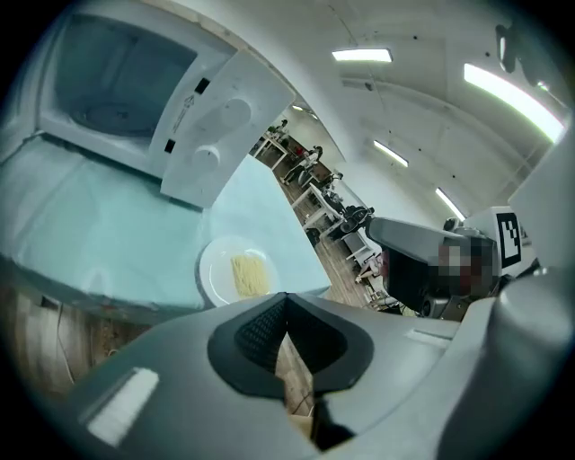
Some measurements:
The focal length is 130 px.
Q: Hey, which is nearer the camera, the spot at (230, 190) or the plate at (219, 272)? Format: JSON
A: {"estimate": "plate at (219, 272)"}
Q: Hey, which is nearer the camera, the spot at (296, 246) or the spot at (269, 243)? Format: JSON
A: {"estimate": "spot at (269, 243)"}
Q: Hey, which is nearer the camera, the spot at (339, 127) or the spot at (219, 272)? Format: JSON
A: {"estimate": "spot at (219, 272)"}
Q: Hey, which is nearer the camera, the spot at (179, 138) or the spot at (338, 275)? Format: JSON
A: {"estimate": "spot at (179, 138)"}
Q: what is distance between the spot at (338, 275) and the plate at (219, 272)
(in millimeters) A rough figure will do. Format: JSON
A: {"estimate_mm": 2861}
